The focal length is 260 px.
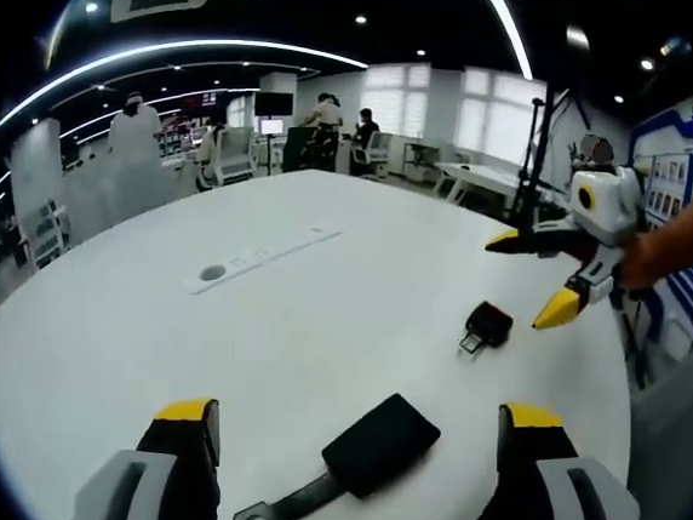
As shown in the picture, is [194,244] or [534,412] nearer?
[534,412]

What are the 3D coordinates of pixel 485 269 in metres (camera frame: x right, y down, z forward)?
(0.240, 0.013, 0.400)

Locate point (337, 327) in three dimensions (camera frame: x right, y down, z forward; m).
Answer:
(-0.010, 0.073, 0.270)

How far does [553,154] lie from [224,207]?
3825 mm

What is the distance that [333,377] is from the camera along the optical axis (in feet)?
0.699

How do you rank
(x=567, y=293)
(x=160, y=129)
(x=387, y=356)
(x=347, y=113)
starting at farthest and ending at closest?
(x=347, y=113) > (x=160, y=129) > (x=387, y=356) > (x=567, y=293)

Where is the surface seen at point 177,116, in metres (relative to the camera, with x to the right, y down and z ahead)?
(-3.119, -2.736, 3.459)

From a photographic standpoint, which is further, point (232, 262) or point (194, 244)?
point (194, 244)

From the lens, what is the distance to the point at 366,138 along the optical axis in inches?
145.63

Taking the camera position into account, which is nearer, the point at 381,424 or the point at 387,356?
the point at 381,424

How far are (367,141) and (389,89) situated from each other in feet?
4.754

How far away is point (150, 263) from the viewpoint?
0.374m

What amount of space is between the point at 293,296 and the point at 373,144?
154.40 inches

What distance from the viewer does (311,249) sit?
1.406 feet

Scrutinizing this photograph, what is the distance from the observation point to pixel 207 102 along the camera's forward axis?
7.970 feet

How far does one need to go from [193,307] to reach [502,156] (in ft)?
13.664

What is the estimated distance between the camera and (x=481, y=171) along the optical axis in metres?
1.910

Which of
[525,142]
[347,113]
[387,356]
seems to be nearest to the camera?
[387,356]

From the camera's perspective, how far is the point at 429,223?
569mm

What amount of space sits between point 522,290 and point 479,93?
417.4 centimetres

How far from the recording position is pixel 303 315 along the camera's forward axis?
0.933 feet

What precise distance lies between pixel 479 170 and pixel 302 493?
7.860 feet

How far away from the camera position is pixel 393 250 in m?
0.439
